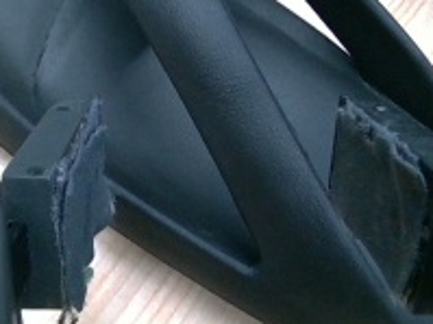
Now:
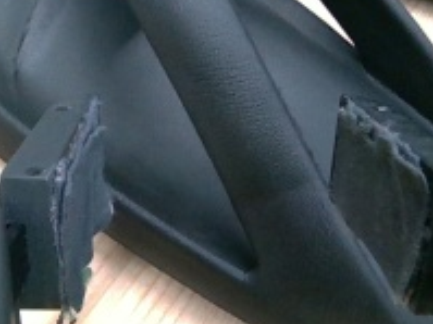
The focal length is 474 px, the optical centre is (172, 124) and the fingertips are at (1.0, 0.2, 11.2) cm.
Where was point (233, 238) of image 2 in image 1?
[237, 235]
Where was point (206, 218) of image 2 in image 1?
[210, 216]
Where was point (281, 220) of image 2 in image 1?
[282, 219]
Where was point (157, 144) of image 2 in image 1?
[164, 148]
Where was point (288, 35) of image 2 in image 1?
[286, 47]
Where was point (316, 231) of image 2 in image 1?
[315, 231]
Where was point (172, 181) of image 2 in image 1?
[180, 183]
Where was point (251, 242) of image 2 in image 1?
[254, 239]
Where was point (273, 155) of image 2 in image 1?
[271, 157]
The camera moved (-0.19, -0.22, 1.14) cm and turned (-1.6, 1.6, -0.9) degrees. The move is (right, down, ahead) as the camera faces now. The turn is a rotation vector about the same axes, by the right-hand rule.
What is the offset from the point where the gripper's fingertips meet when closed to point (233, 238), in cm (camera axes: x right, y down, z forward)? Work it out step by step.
Same point in image 1: (237, 235)
Lens distortion: small
Corrected for the turn = (237, 235) rotated by (1.6, -1.6, 0.9) degrees = (222, 222)
Shift in y = 222 − 238 = -16 px
Pixels from centre = 222 − 124 = 98 px
Depth = (focal length × move down − pixels from centre × move ahead) ÷ shift = (474 × (-0.22) − 98 × 1.14) ÷ (-16) = (-104.28 − 111.72) ÷ (-16) = -216 ÷ (-16) = 13.5 cm
Right of the camera = (x − centre x) × depth ÷ focal length = (233 − 172) × 13.5 ÷ 474 = 1.7 cm
Down from the camera = (y − centre y) × depth ÷ focal length = (238 − 124) × 13.5 ÷ 474 = 3.2 cm
Offset = (right, down, depth) − fingertips = (1.7, 3.2, 13.5) − (1.0, 0.2, 11.2) = (0.7, 3.0, 2.3) cm
Between the fingers? no
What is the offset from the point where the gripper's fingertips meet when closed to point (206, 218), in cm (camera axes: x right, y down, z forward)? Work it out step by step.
Same point in image 1: (210, 216)
Lens distortion: small
Corrected for the turn = (210, 216) rotated by (1.6, -1.6, 0.9) degrees = (195, 203)
Shift in y = 203 − 218 = -15 px
Pixels from centre = 203 − 124 = 79 px
Depth = (focal length × move down − pixels from centre × move ahead) ÷ shift = (474 × (-0.22) − 79 × 1.14) ÷ (-15) = (-104.28 − 90.06) ÷ (-15) = -194.34 ÷ (-15) = 13.0 cm
Right of the camera = (x − centre x) × depth ÷ focal length = (206 − 172) × 13.0 ÷ 474 = 0.9 cm
Down from the camera = (y − centre y) × depth ÷ focal length = (218 − 124) × 13.0 ÷ 474 = 2.6 cm
Offset = (right, down, depth) − fingertips = (0.9, 2.6, 13.0) − (1.0, 0.2, 11.2) = (-0.1, 2.4, 1.8) cm
Between the fingers? no
